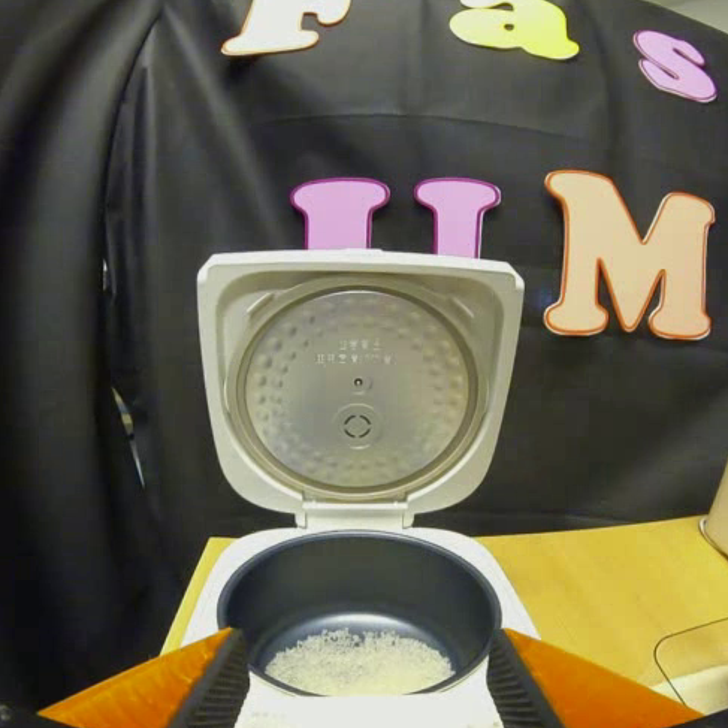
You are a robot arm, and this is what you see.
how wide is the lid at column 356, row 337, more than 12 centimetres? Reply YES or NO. YES.
